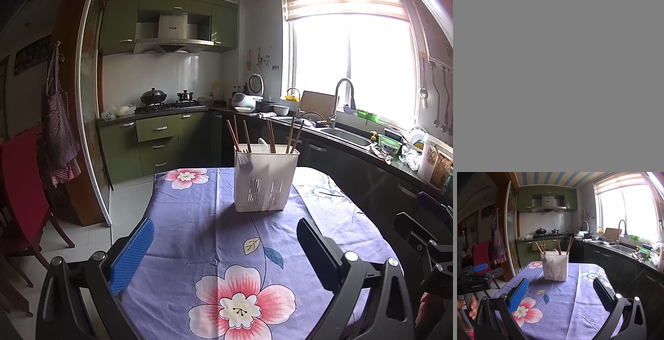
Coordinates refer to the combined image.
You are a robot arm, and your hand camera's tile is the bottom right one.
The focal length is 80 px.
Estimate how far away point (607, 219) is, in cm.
142.7
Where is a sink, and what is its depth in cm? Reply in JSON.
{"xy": [622, 249], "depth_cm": 94.3}
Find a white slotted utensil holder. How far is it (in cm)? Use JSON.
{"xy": [555, 266], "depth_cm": 41.7}
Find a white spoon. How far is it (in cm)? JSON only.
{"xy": [555, 250], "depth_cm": 45.3}
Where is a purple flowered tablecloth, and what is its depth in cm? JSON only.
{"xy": [560, 294], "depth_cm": 34.6}
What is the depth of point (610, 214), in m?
1.301
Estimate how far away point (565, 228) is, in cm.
260.7
